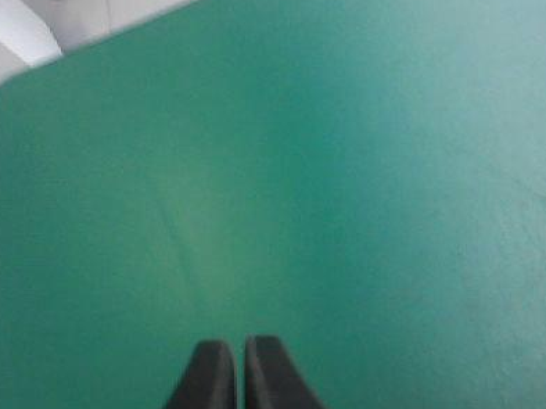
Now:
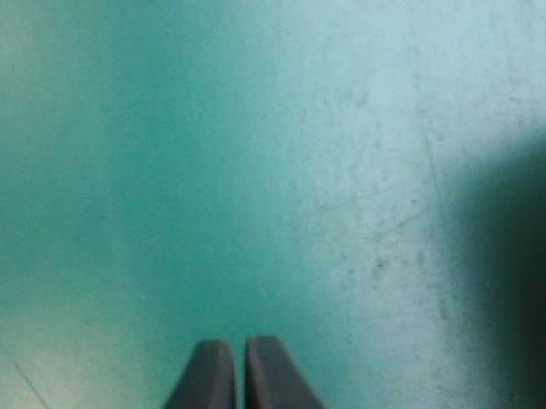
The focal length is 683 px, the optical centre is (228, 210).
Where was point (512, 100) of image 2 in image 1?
[543, 285]
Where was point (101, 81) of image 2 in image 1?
[204, 297]
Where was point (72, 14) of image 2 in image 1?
[183, 249]
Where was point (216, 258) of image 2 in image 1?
out of view
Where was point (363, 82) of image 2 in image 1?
[410, 280]
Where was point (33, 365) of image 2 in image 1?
out of view
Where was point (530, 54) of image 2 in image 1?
out of view
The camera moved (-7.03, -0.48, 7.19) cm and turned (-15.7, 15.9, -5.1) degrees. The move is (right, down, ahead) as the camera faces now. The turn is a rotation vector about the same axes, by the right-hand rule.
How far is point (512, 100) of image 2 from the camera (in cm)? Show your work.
In image 1: (543, 285)
Lens distortion: small
With the camera's turn undone = (543, 285) rotated by (15.7, -15.9, 5.1) degrees = (335, 115)
Disparity in x = 335 - 512 = -177 px
Pixels from centre = 335 - 228 = 107 px
Depth = (focal length * move right - pixels from centre * move ahead) / disparity = (683 * (-7.03) - 107 * 7.19) / (-177) = (-4801.49 - 769.33) / (-177) = -5570.82 / (-177) = 31.5 cm
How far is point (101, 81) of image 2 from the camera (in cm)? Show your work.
In image 1: (204, 297)
Lens distortion: small
With the camera's turn undone = (204, 297) rotated by (15.7, -15.9, 5.1) degrees = (6, 96)
Disparity in x = 6 - 101 = -95 px
Pixels from centre = 6 - 228 = -222 px
Depth = (focal length * move right - pixels from centre * move ahead) / disparity = (683 * (-7.03) - (-222) * 7.19) / (-95) = (-4801.49 - (-1596.18)) / (-95) = -3205.31 / (-95) = 33.7 cm
